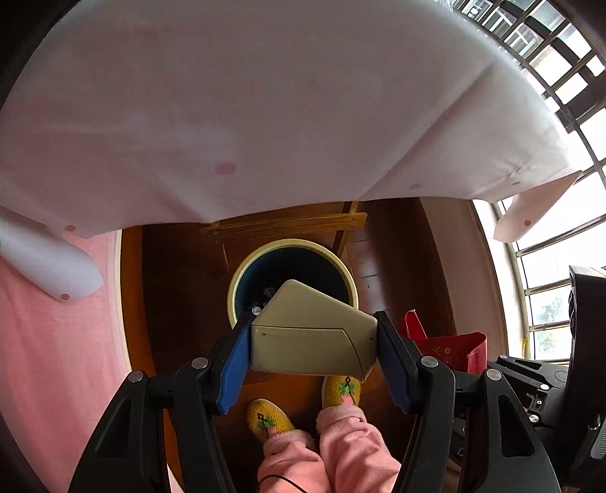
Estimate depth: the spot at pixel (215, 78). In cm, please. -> Depth: 6.5 centimeters.
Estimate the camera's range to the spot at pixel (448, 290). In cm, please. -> The depth is 68.5 centimeters.
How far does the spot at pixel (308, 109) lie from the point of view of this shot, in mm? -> Somewhere near 97 millimeters.
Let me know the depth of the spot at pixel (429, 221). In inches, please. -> Maybe 29.3 inches.
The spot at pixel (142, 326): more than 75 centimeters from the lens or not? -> No.
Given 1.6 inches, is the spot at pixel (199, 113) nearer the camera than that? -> No.
